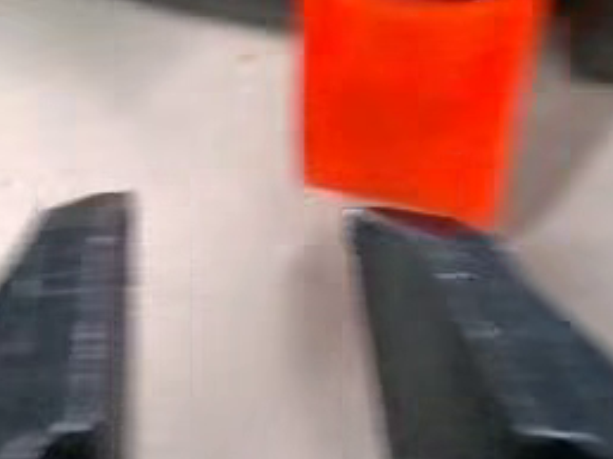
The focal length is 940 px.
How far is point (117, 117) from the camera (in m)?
0.156
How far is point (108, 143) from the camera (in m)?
0.155
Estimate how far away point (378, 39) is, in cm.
11.5
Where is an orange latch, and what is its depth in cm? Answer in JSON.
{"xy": [424, 10], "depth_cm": 11.1}
